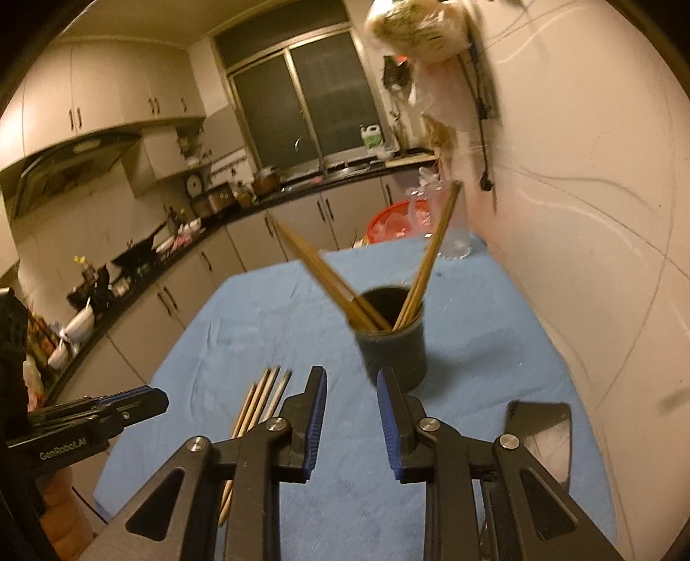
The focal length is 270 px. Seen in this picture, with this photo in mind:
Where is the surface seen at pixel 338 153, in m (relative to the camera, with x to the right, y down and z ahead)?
(-0.082, -1.219, 1.889)

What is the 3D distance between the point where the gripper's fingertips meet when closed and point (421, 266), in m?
0.156

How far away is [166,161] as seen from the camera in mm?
1340

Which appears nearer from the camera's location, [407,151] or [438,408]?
[438,408]

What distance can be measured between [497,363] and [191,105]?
2519 millimetres

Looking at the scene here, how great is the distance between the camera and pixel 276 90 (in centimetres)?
158.3

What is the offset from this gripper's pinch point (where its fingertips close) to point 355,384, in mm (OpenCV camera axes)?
(7, 63, 193)

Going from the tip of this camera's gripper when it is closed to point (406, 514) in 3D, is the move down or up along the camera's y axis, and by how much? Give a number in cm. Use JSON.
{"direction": "down", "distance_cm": 14.9}

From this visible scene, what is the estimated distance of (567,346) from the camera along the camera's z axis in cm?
36.6

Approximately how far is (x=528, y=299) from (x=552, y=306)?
0.423 feet

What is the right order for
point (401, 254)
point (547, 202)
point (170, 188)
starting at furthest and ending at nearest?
point (170, 188) → point (401, 254) → point (547, 202)

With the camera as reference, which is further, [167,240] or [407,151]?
[407,151]

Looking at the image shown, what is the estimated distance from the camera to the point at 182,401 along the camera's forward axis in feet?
1.192

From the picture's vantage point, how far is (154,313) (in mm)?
1027

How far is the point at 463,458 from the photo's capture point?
6.1cm

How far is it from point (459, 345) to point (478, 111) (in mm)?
567

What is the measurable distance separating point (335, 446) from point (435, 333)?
20.2cm

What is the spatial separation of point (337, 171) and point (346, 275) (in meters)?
1.433

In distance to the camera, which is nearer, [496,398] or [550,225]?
[496,398]

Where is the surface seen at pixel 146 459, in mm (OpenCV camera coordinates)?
(-313, 240, 266)

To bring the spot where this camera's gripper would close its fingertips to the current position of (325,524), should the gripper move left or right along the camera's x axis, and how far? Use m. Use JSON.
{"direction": "left", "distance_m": 0.023}

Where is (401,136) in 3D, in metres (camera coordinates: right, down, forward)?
(0.387, -1.237, 1.636)

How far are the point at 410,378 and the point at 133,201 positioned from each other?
2106 millimetres

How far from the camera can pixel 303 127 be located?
1777 millimetres

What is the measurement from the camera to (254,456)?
0.063 meters

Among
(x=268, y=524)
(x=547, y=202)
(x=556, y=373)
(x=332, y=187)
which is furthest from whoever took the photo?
(x=332, y=187)

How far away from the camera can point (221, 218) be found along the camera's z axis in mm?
1626
